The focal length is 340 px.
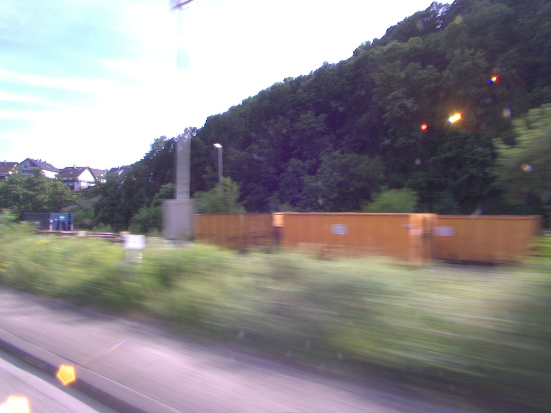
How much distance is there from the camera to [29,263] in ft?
24.3

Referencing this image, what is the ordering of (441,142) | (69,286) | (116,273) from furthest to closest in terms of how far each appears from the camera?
(441,142), (69,286), (116,273)

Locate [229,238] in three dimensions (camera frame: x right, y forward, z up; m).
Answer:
(-2.64, 19.92, -1.80)

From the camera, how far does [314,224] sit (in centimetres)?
1611

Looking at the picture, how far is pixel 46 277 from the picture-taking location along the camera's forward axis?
6592 mm

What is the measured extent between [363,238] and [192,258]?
33.9 ft

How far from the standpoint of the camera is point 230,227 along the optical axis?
19.9m

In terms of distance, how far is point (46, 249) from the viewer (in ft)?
24.5

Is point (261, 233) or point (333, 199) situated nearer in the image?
point (261, 233)

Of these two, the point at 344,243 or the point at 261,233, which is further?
the point at 261,233

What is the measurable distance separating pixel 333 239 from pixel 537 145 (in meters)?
10.2

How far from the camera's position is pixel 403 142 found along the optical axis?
76.9 metres

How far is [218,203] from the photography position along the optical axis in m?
29.0

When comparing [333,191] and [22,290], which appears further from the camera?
[333,191]

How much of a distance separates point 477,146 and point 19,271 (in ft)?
261

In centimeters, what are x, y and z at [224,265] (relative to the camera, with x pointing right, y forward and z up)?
(-81, 544, -91)

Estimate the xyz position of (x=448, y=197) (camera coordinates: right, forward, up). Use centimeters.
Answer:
(3623, 6905, 179)

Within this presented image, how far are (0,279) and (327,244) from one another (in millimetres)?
11654

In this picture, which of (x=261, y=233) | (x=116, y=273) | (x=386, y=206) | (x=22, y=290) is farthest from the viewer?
(x=386, y=206)

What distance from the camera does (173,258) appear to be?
5.26 metres

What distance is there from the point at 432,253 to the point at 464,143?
72573mm

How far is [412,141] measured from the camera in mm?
75751

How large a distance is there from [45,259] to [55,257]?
0.53m
